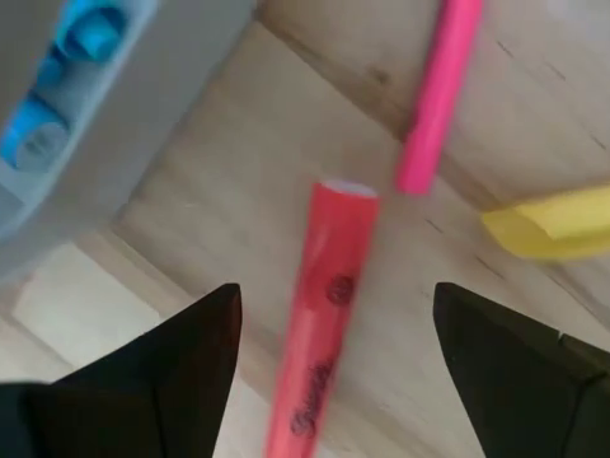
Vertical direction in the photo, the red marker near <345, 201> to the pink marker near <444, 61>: up.
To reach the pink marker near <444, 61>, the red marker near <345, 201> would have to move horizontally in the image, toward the right.
